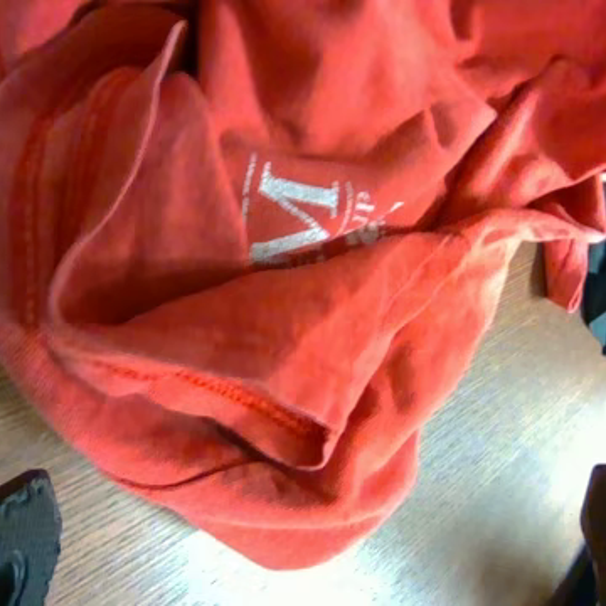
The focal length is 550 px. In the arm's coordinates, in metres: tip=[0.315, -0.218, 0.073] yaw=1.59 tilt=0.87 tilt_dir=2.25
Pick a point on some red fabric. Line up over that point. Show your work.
Red fabric: at (268, 170)
Spot straight below the gripper: (160, 440)
Offset right in the picture ≈ 0.022 m
Offset up in the picture ≈ 0.070 m
Picture right, in the arm's axes = (cos(yaw), sin(yaw)) = (cos(1.59), sin(1.59)) = (-0.019, 1.000)
Picture up, in the arm's axes = (-sin(yaw), cos(yaw)) = (-1.000, -0.019)
Move = offset right × picture right + offset up × picture up = 0.022 × (-0.019, 1.000) + 0.070 × (-1.000, -0.019) = (-0.070, 0.021) m
Target = tip + move = (0.315, -0.218) + (-0.070, 0.021) = (0.245, -0.197) m
Distance to move = √((-0.070)² + 0.021²) = 0.073 m
Lined up before the move (within 0.02 m)? 0.073 ≥ 0.02, so no
